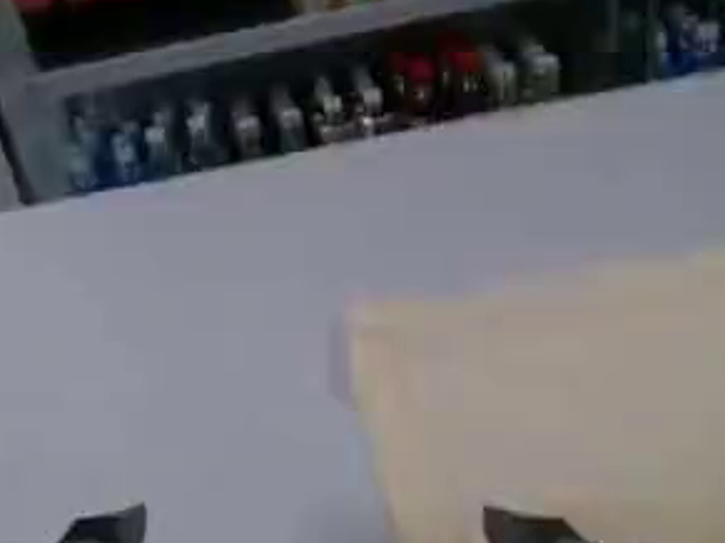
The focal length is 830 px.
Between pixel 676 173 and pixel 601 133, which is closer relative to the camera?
pixel 676 173

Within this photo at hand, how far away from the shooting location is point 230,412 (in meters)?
0.368

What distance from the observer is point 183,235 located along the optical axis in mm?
537

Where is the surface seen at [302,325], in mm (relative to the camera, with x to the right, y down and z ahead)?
(-32, 28, 423)

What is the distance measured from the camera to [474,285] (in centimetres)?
43.6

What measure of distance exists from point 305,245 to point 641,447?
0.241 metres

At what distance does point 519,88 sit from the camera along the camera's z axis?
1.430 metres

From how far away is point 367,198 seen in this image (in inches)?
21.41

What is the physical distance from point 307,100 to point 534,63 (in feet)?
1.257

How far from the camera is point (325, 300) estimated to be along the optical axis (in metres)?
0.442

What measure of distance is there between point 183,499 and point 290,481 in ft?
0.145

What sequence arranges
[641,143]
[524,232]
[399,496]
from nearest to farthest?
[399,496] → [524,232] → [641,143]

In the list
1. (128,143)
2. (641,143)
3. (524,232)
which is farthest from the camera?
(128,143)

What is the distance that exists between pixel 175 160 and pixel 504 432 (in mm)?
1115

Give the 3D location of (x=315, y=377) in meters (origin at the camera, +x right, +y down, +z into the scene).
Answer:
(-0.023, 0.050, 0.383)

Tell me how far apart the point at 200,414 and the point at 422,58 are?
1.158 meters

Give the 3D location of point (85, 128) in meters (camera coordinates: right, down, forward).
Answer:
(-0.492, -0.254, 1.430)

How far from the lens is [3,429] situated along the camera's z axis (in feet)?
1.232

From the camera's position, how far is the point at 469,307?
42.0cm

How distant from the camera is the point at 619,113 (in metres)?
0.607

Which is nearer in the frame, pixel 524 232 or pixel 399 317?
pixel 399 317

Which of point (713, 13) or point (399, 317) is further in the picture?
point (713, 13)

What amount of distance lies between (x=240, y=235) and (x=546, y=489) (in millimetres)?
283
